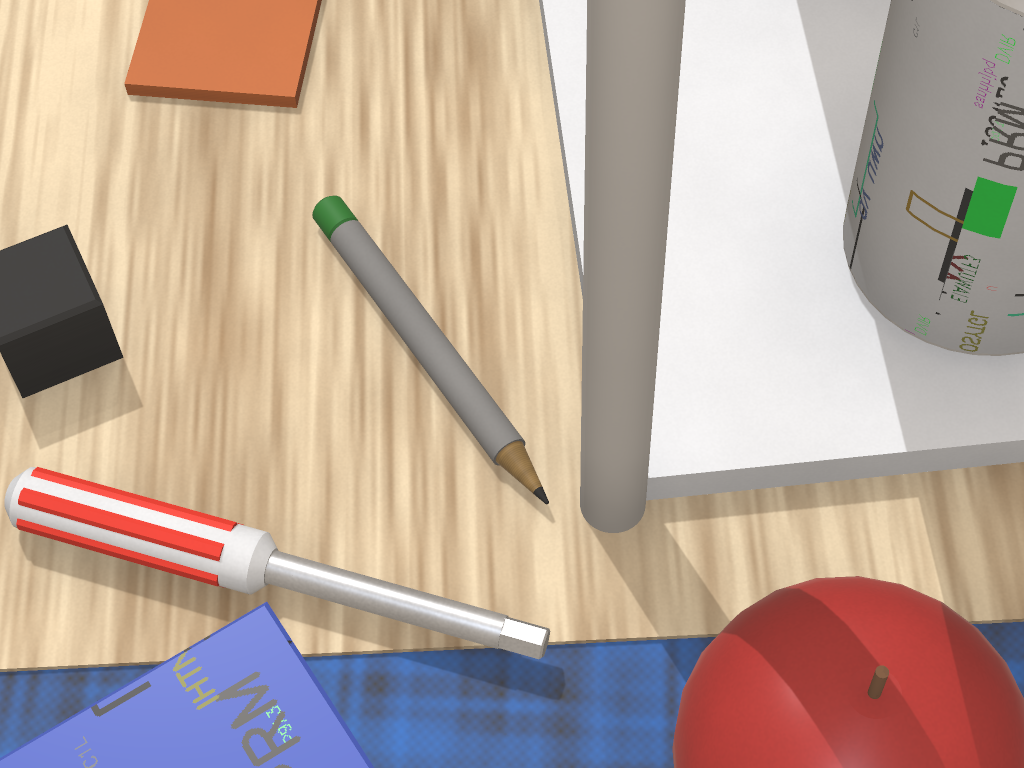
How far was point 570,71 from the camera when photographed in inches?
19.55

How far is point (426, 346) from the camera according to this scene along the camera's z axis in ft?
1.49

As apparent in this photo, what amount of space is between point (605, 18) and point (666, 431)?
0.542 feet

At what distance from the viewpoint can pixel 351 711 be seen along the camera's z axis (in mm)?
417

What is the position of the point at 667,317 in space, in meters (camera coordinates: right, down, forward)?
(0.038, -0.016, 0.455)

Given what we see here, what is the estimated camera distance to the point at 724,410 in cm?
44.1

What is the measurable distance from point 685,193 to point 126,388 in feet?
0.49

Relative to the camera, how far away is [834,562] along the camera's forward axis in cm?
43.2

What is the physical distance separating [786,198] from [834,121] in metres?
0.03

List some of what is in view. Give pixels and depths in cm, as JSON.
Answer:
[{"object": "screwdriver", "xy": [236, 556], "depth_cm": 42.0}]

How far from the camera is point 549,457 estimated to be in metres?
0.45

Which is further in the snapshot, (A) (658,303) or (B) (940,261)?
(B) (940,261)

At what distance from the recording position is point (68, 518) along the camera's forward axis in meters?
0.43

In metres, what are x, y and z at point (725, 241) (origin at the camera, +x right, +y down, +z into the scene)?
(0.054, -0.036, 0.466)

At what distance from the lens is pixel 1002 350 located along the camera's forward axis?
1.443ft

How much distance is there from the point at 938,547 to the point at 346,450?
0.14 meters

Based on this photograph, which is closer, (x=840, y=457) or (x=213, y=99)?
(x=840, y=457)

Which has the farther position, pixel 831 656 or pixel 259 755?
pixel 831 656
